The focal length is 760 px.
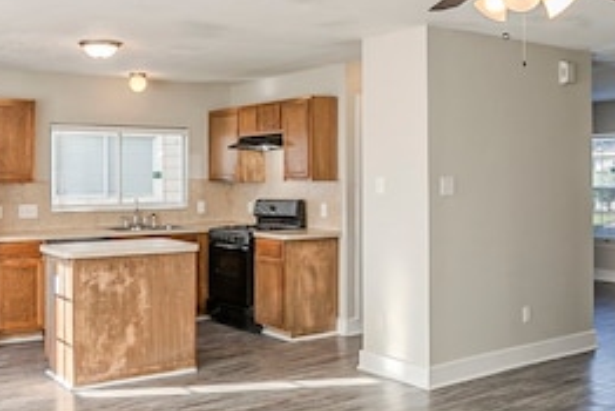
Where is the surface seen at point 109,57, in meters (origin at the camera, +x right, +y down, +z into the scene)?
(-1.64, -1.22, 6.16)

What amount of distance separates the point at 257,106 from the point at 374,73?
85.7 inches

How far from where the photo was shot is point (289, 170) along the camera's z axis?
7.09m

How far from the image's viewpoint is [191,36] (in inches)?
213

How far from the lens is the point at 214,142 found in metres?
8.20

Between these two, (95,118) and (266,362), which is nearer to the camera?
(266,362)

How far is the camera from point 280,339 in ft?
21.9

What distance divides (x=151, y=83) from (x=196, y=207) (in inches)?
56.0

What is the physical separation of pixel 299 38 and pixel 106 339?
2541 mm

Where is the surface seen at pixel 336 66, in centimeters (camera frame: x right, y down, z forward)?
(26, -125, 681)

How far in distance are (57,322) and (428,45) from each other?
10.7 feet

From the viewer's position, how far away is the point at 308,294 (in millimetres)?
6662

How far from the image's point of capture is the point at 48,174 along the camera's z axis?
24.1 feet

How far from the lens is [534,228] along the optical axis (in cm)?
586

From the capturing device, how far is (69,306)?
5207 mm

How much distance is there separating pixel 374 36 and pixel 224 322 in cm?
338

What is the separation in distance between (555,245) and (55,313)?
3853 mm

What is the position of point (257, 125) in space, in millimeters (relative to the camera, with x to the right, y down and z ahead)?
(-509, -793, 7462)

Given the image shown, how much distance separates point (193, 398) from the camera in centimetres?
493
